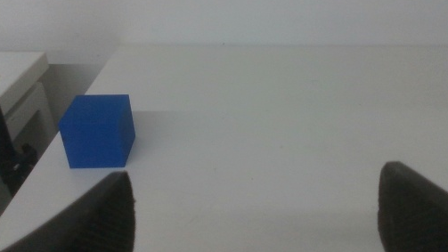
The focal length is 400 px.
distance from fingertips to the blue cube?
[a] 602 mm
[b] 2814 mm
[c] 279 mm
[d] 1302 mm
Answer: c
